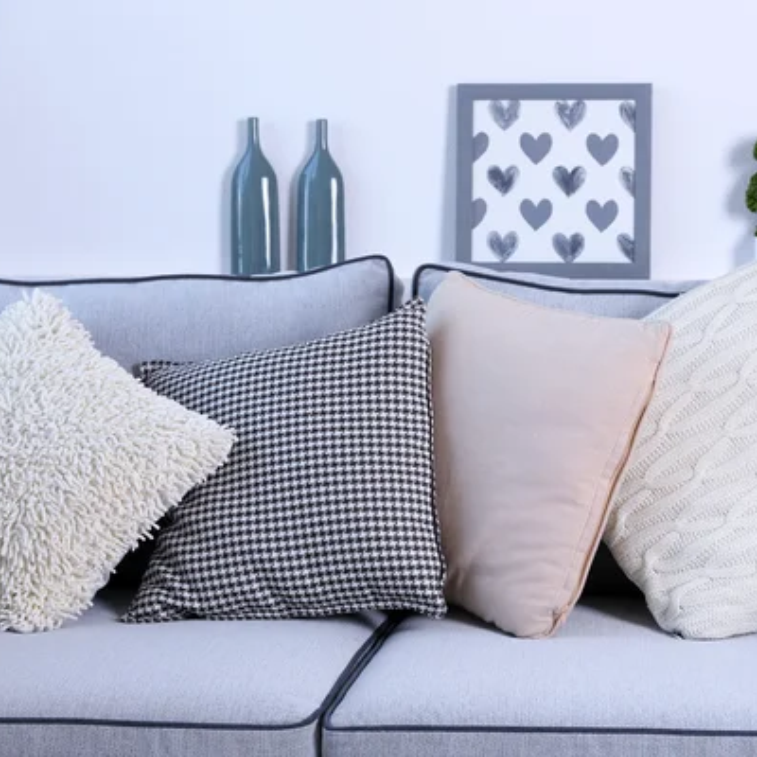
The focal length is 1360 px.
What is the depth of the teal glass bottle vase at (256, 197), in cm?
273.4
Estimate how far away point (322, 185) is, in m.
2.729
